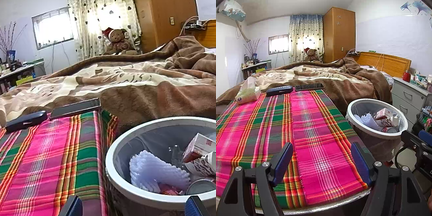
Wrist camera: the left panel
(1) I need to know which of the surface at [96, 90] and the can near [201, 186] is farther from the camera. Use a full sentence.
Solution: When the surface at [96, 90] and the can near [201, 186] are compared by camera distance, the farther is the surface at [96, 90].
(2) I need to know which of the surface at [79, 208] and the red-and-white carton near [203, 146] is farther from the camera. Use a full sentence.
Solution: When the surface at [79, 208] and the red-and-white carton near [203, 146] are compared by camera distance, the farther is the red-and-white carton near [203, 146].
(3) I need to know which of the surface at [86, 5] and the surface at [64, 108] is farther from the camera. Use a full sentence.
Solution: When the surface at [86, 5] and the surface at [64, 108] are compared by camera distance, the farther is the surface at [86, 5].
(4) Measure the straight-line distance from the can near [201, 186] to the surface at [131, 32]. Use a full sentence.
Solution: The vector from the can near [201, 186] to the surface at [131, 32] has a length of 273.5 cm.
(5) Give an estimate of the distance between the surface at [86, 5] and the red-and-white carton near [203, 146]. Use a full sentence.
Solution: The surface at [86, 5] and the red-and-white carton near [203, 146] are 280.9 cm apart.
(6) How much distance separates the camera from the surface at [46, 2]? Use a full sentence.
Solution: Along the camera's viewing axis, the surface at [46, 2] is 258.7 cm out.
